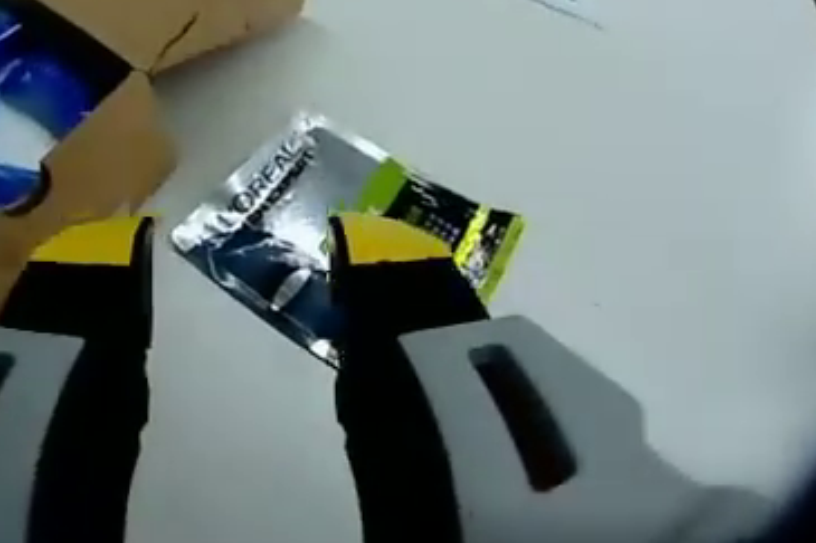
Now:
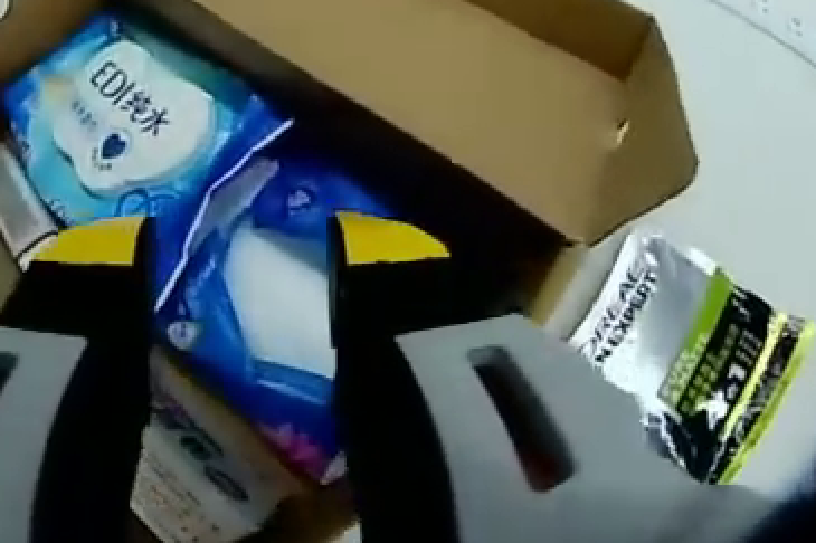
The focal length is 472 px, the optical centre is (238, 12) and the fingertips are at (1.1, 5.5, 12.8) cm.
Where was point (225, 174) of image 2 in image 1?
out of view
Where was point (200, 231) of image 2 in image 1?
out of view
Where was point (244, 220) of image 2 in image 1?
out of view
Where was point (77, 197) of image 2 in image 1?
out of view
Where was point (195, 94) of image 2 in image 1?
out of view
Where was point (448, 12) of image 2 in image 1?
out of view
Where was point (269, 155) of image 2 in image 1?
[14, 53]
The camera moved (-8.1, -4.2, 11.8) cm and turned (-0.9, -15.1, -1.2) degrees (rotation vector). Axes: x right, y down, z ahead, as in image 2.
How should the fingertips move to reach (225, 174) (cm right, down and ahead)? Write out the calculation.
In image 1: out of view, so can't triangulate
Depth by eye ≈ 17.1 cm
Right of the camera ≈ -0.5 cm
Down from the camera ≈ 6.2 cm
From the fingertips = (right, down, depth) − fingertips = (-0.5, 6.2, 17.1) − (1.1, 5.5, 12.8) = (-1.6, 0.7, 4.3) cm
Is that point where the fingertips would close? no
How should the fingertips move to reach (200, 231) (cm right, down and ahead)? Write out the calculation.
In image 1: out of view, so can't triangulate
Depth by eye ≈ 16.9 cm
Right of the camera ≈ -1.5 cm
Down from the camera ≈ 8.5 cm
From the fingertips = (right, down, depth) − fingertips = (-1.5, 8.5, 16.9) − (1.1, 5.5, 12.8) = (-2.6, 3.0, 4.1) cm
Is that point where the fingertips would close? no
